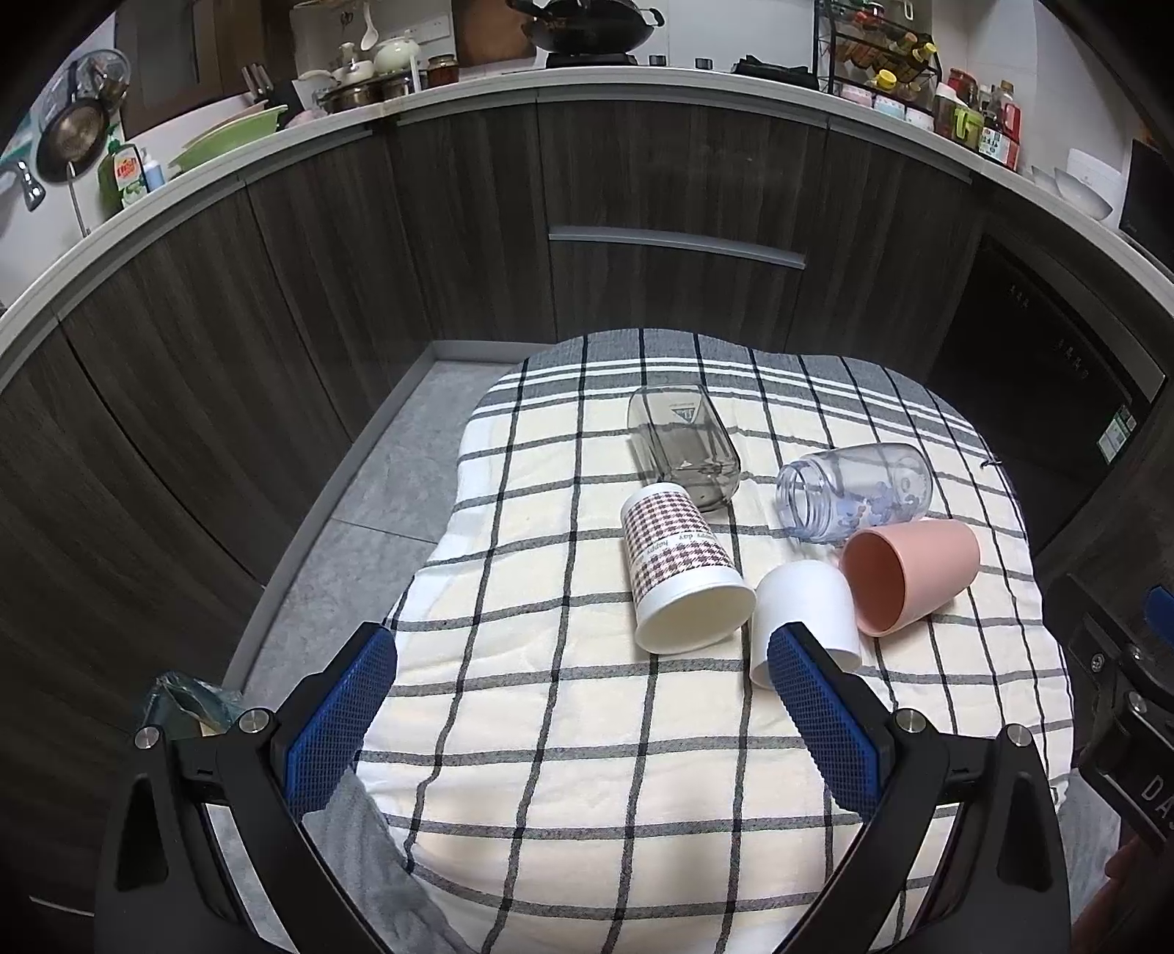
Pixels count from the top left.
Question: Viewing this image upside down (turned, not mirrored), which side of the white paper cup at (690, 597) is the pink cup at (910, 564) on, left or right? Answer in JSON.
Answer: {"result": "left"}

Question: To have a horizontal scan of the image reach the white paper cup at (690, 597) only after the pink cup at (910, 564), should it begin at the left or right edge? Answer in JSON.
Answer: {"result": "right"}

